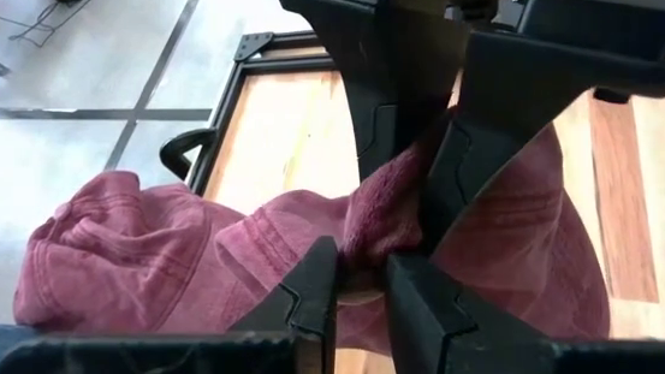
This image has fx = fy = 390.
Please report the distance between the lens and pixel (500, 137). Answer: Approximately 3.6 in.
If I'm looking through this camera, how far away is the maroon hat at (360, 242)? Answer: Approximately 4.1 in.
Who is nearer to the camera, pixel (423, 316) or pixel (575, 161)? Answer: Pixel (423, 316).
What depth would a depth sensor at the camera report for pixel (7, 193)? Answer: Approximately 80.3 in.
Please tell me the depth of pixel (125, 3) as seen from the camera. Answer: Approximately 102.9 in.
